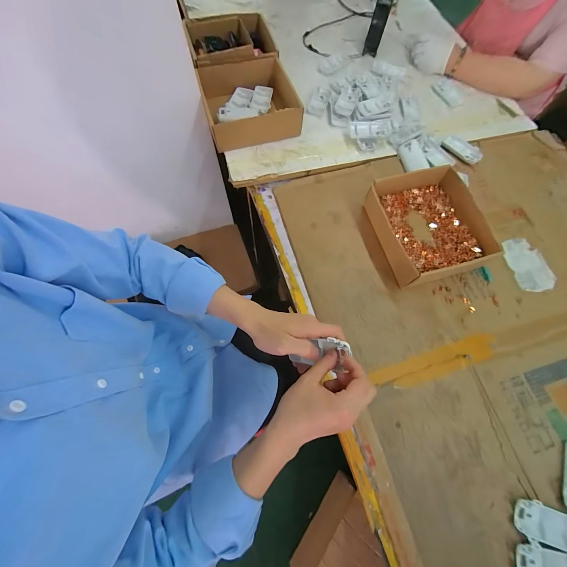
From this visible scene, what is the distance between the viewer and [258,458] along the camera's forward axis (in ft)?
0.993

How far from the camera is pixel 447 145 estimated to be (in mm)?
607

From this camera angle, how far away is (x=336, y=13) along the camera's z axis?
784 millimetres

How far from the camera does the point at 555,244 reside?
0.544 m

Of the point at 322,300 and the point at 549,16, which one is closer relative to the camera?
the point at 322,300

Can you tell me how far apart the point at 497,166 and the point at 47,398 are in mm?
907

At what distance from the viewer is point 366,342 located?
461 mm

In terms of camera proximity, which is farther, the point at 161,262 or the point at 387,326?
the point at 387,326

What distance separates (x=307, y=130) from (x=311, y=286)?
0.393 metres

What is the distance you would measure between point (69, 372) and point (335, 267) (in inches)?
16.50

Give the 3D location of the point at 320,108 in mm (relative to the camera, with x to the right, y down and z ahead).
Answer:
(91, -433, 632)

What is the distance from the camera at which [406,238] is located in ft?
1.685

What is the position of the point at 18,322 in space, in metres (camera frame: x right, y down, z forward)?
(-0.241, 0.035, 0.232)

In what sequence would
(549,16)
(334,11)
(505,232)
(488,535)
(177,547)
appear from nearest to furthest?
1. (177,547)
2. (488,535)
3. (505,232)
4. (549,16)
5. (334,11)

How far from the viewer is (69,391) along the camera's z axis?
242mm

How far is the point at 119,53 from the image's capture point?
1.573 ft

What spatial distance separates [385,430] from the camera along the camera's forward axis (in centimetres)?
40.4

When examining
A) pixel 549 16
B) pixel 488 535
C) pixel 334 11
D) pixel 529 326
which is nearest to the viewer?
pixel 488 535

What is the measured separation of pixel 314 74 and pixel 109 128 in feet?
1.749

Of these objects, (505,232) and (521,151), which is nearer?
(505,232)

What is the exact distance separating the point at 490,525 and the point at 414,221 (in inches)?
20.12

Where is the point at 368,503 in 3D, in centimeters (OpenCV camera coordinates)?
(12.6, 32.6, 37.8)

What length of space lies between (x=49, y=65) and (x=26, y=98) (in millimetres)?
99
